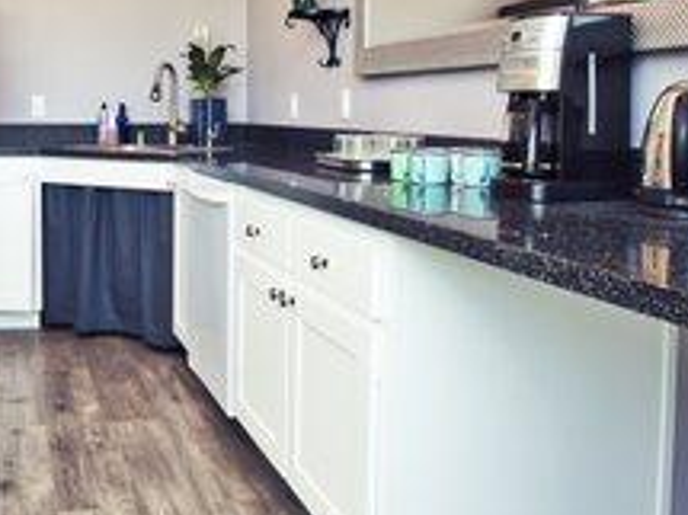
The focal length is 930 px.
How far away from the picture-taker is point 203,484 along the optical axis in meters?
2.68

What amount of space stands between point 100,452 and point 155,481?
269 mm

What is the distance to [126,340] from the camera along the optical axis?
13.6ft

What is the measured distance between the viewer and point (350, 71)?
11.5 ft

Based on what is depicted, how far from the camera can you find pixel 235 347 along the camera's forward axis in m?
2.90

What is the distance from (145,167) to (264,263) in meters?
1.39

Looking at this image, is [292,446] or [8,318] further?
[8,318]

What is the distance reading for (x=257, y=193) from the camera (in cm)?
260

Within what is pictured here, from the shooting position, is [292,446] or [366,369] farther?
[292,446]

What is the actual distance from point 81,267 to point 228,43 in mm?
1466

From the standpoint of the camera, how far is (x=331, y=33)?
11.9 feet

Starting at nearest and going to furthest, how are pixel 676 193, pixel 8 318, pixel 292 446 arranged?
pixel 676 193 → pixel 292 446 → pixel 8 318

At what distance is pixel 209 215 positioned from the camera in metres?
3.18

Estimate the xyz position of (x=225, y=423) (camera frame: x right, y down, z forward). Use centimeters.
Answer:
(-41, 55, 317)

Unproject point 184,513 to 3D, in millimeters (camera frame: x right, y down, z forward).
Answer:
(-432, 664, 2485)

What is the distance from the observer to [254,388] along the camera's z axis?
2.71 meters

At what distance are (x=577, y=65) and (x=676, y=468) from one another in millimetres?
834

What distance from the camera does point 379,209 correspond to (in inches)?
72.1

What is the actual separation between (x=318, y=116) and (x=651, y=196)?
7.26 ft

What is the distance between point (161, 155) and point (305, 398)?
184cm

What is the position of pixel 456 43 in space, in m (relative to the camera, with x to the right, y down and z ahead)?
(0.30, -0.62, 2.69)

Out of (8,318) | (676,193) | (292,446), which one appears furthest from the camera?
(8,318)
